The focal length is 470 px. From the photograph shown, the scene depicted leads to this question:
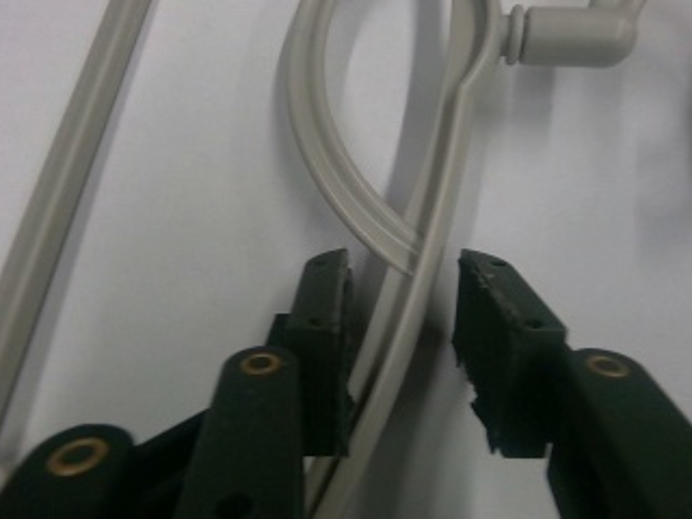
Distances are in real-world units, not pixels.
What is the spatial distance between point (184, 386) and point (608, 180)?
0.410 feet

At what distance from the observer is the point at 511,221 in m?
0.129

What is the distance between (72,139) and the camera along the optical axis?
12.9 cm

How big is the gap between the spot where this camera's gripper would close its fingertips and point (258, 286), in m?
0.037

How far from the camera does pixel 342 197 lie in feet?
0.322

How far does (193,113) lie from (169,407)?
82 millimetres

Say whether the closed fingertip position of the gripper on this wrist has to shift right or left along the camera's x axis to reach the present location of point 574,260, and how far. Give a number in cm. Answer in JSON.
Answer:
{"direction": "right", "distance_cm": 4.7}

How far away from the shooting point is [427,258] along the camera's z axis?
9.4 cm

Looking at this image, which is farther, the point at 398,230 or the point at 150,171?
the point at 150,171

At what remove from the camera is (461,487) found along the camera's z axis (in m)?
0.114

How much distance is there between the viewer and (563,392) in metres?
0.066

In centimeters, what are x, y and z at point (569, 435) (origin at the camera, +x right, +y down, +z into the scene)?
(3.1, 2.4, 6.3)

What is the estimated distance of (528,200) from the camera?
131 mm

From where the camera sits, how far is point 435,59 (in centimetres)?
14.1

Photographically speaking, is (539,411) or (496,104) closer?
(539,411)

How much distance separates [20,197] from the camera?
0.126 meters

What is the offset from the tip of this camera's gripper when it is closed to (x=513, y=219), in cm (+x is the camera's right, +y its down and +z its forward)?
(3.3, -1.8, 1.7)

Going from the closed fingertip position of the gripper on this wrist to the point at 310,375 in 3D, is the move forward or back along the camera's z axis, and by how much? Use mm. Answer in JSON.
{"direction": "back", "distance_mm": 38}

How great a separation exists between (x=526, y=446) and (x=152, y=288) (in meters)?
0.098

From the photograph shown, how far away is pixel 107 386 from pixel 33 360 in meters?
0.018

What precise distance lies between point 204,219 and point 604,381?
10.4cm

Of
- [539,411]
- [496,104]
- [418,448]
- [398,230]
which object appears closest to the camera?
[539,411]

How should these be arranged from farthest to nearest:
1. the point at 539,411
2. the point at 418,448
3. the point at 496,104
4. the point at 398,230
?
the point at 496,104 → the point at 418,448 → the point at 398,230 → the point at 539,411

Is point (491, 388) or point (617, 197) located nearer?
point (491, 388)

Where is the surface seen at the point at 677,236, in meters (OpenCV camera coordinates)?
(0.094, -0.006, 0.128)

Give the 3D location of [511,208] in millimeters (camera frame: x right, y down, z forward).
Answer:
(47, -14, 131)
